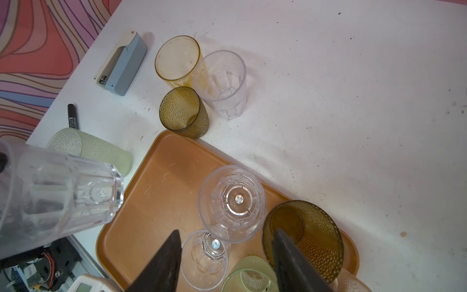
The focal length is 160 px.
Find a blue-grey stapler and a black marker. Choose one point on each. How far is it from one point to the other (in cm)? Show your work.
Blue-grey stapler: at (114, 77), depth ≈ 37.6 cm
Black marker: at (72, 110), depth ≈ 41.7 cm
Offset in the image plane ≈ 14.9 cm
Depth offset = 41.7 − 37.6 = 4.1 cm
Total distance = √(offset in the image plane² + depth offset²) = √(14.9² + 4.1²) = 15.5 cm
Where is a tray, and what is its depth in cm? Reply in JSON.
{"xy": [159, 208], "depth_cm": 30.9}
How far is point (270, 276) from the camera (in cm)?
17.7
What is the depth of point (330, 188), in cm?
25.6
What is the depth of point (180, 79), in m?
0.26
